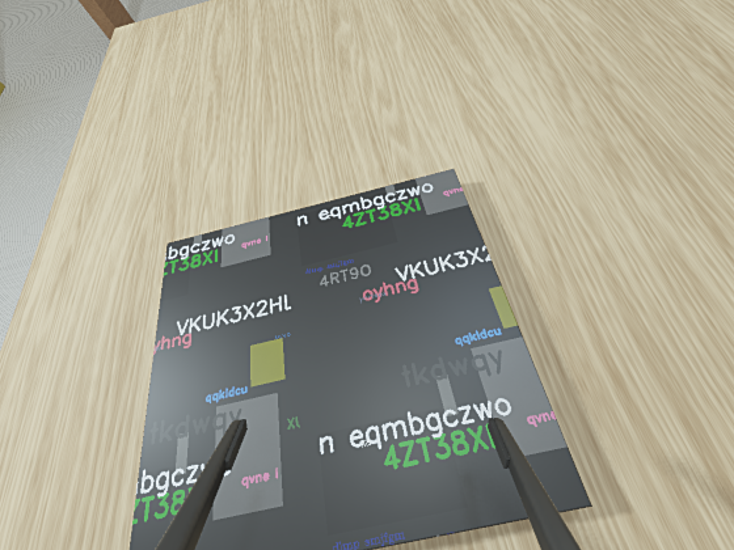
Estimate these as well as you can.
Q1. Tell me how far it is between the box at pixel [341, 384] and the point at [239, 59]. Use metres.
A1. 0.438 metres

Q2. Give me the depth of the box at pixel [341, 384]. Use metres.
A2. 0.226 metres

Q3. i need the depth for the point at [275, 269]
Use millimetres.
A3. 274 millimetres

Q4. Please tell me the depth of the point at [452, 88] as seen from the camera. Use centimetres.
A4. 35.8 centimetres

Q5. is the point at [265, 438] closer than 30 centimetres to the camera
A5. yes

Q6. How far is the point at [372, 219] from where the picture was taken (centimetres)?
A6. 27.8 centimetres

